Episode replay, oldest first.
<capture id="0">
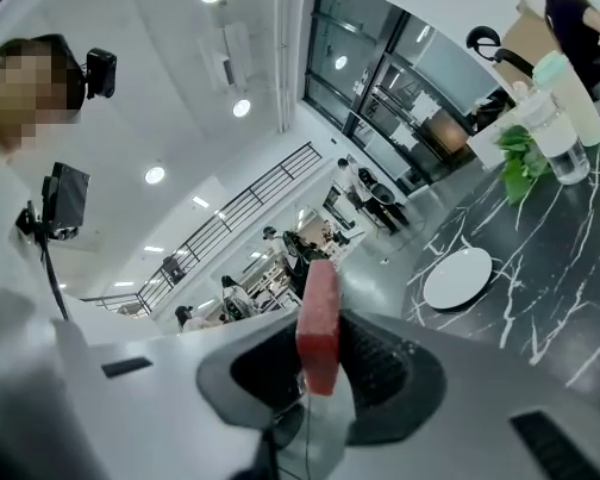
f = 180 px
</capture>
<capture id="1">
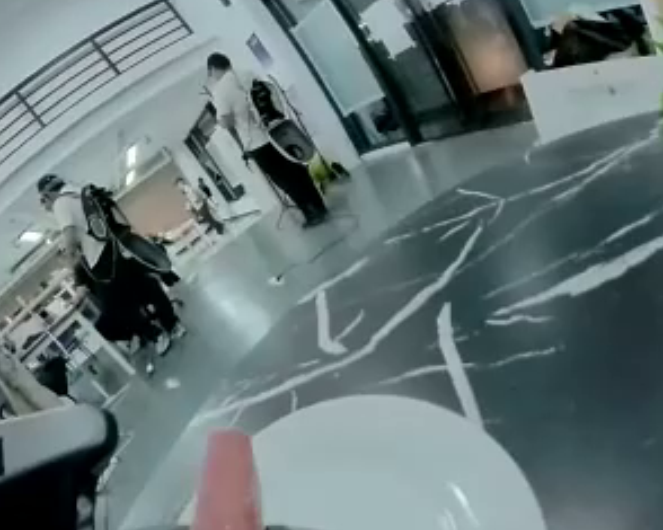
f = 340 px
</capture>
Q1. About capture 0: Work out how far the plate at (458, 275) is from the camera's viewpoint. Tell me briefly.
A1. Approximately 0.3m.

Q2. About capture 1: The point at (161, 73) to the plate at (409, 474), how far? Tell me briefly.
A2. That's roughly 5.2m.

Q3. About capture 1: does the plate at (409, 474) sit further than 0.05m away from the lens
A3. Yes.

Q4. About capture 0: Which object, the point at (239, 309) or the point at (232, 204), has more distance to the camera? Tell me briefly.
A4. The point at (232, 204) is the farther one.

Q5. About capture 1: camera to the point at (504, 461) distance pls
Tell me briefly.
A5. I'd estimate 0.1m.

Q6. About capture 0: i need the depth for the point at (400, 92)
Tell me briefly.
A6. Around 2.4m.

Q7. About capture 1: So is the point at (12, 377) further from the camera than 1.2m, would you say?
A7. Yes.

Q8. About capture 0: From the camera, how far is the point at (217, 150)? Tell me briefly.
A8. Maybe 5.2m.

